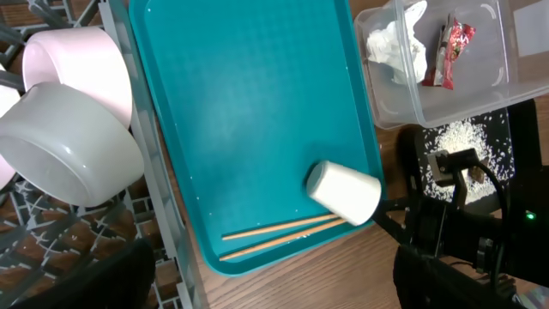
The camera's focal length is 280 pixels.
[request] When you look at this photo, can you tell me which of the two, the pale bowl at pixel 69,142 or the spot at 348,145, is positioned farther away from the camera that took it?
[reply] the spot at 348,145
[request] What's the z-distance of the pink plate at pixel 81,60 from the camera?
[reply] 9.1 inches
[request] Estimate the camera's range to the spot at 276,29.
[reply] 15.8 inches
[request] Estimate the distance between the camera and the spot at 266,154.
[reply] 16.1 inches
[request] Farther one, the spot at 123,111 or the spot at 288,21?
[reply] the spot at 288,21
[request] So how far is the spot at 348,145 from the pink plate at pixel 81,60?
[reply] 14.1 inches
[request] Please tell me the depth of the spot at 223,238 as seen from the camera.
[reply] 15.7 inches
